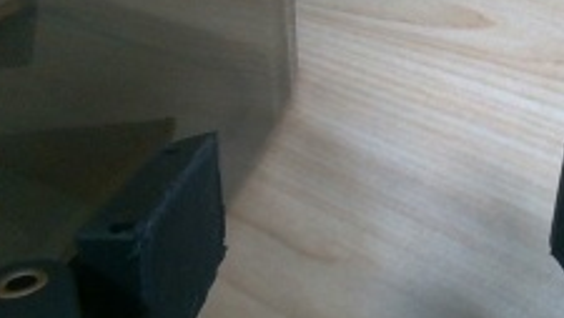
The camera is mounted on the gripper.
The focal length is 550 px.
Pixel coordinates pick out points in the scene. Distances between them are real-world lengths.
(1) How far from the spot at pixel [449, 148] is the spot at pixel [407, 103]? Round it.
Solution: Approximately 2 centimetres.
(2) What is the distance between the camera and the spot at pixel [555, 131]? Round it.
Solution: Approximately 14 centimetres.
(3) Which of these is closer to the viewer: the spot at pixel [131, 251] or the spot at pixel [497, 76]?
Solution: The spot at pixel [131, 251].
